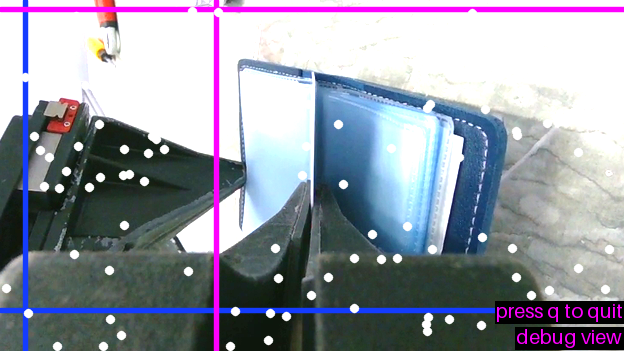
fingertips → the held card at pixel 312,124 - 1 in.
